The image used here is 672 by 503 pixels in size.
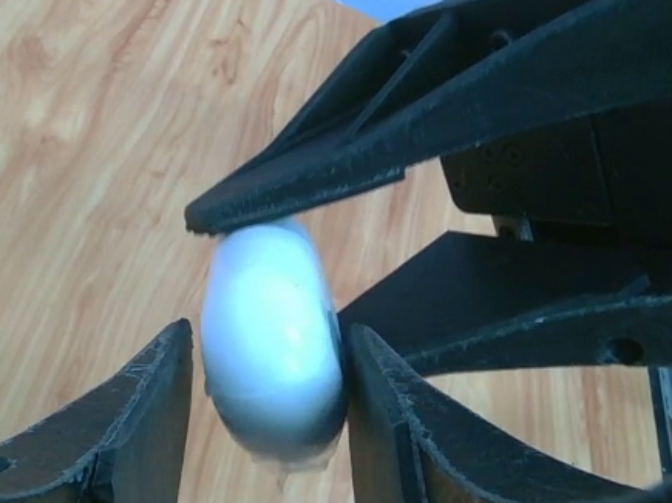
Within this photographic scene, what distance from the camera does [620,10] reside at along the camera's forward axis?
0.388 ft

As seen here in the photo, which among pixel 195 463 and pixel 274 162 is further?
pixel 195 463

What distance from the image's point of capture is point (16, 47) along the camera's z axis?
0.471 metres

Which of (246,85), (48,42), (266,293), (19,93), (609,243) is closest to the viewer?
(266,293)

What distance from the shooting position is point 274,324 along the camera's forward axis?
114 millimetres

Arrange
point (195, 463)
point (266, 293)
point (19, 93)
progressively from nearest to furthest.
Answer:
point (266, 293) < point (195, 463) < point (19, 93)

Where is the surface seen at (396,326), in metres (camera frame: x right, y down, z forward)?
(0.014, 0.018, 0.166)

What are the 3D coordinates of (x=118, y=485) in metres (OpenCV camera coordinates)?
(-0.024, 0.025, 0.070)

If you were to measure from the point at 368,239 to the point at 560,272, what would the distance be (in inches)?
14.41

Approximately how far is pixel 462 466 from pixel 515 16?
0.357 ft

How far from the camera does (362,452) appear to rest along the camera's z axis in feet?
0.373

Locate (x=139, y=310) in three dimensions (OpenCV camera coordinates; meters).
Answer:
(-0.124, 0.037, 0.410)

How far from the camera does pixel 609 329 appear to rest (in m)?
0.149

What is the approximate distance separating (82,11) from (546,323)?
490 millimetres

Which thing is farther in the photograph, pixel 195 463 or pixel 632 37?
pixel 195 463

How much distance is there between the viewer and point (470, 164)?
189 mm

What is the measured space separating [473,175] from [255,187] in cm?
7.4

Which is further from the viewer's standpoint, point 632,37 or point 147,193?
point 147,193

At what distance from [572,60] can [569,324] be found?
0.186ft

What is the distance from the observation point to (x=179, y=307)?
1.393 ft

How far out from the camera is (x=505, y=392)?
512mm

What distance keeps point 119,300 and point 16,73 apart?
0.628 feet

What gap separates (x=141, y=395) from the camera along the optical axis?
9.6 cm
